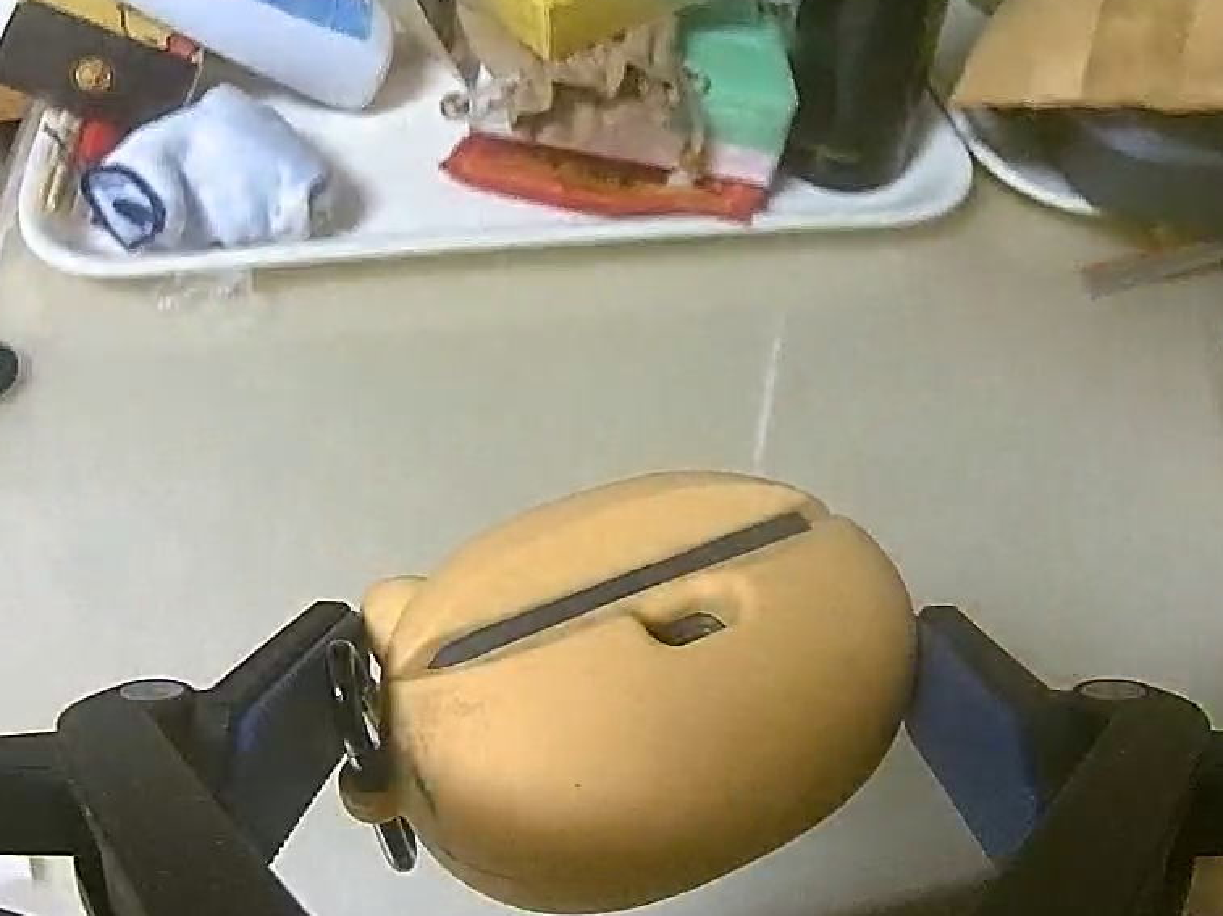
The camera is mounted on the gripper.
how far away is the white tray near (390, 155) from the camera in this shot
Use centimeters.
52.4 cm
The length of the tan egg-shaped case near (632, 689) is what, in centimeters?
7.0 cm
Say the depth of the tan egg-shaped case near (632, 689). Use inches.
4.8 in
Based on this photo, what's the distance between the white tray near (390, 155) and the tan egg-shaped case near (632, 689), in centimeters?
43.5 cm
